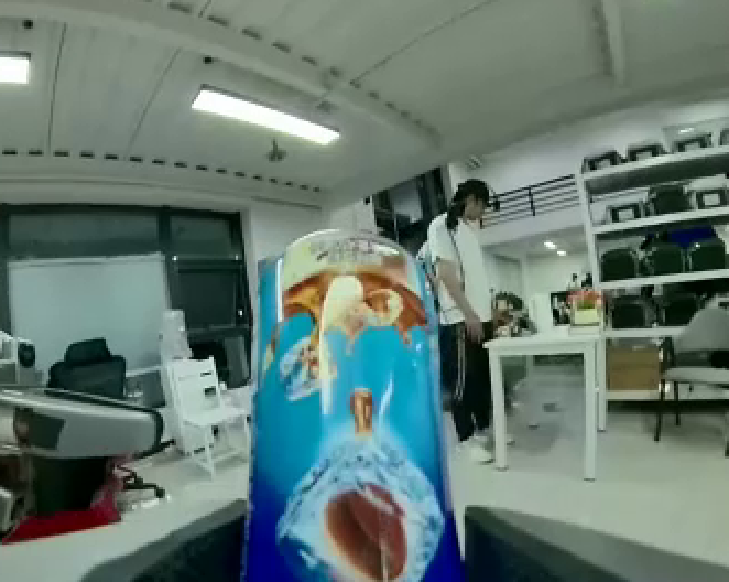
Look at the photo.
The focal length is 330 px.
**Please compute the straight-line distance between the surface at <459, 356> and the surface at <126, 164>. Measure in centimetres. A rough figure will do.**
It's about 354 cm.

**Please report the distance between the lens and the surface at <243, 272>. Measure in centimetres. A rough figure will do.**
I'd say 418 cm.

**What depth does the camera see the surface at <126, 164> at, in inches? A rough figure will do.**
It's 114 in away.

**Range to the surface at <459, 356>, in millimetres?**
1998 mm or so.

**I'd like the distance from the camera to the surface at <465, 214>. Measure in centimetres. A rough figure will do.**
Roughly 206 cm.

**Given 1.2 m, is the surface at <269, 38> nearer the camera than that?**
nope

